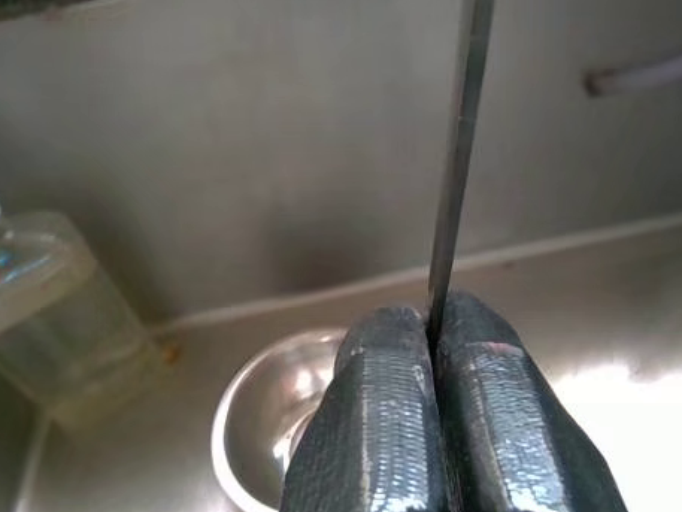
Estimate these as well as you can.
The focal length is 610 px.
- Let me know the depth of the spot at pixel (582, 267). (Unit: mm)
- Estimated at 390 millimetres.
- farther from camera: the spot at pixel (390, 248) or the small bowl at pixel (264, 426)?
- The spot at pixel (390, 248) is further.
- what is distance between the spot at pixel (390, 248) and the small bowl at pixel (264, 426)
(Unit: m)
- It's about 0.141 metres.
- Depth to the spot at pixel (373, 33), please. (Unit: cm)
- About 30.3 centimetres from the camera.
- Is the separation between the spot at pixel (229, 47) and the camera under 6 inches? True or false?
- false
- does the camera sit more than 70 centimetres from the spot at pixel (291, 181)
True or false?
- false
